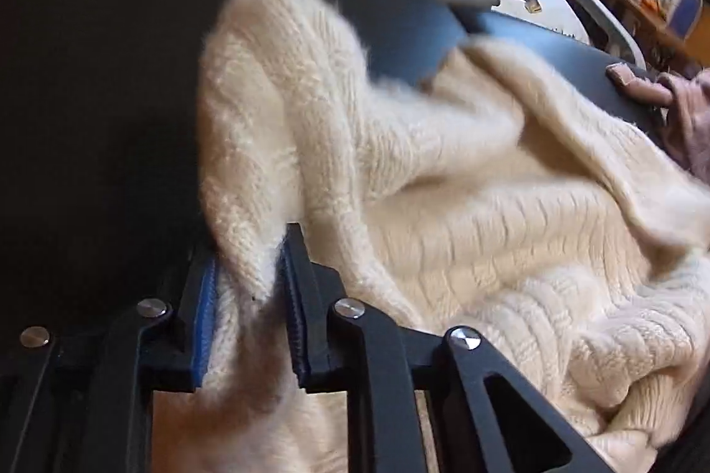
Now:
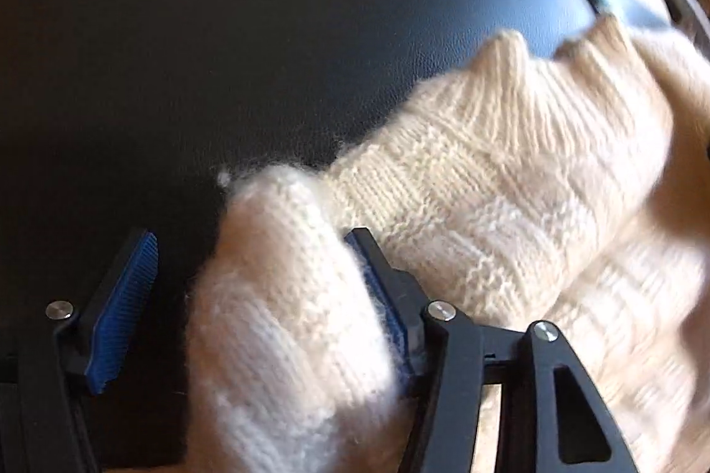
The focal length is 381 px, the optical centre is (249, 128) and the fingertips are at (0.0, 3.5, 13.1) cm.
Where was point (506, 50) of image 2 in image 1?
[391, 88]
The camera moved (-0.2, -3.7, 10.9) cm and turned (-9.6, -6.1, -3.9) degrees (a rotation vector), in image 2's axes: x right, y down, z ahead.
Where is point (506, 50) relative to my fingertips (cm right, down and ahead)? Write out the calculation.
Match in image 1: (391, 88)
Lens distortion: too large to triangulate
Depth by eye ≈ 14.5 cm
Right of the camera ≈ 12.0 cm
Down from the camera ≈ -3.7 cm
Offset = (right, down, depth) − fingertips = (12.0, -3.7, 14.5) − (0.0, 3.5, 13.1) = (12.0, -7.2, 1.4) cm
Is that point where the fingertips would close? no
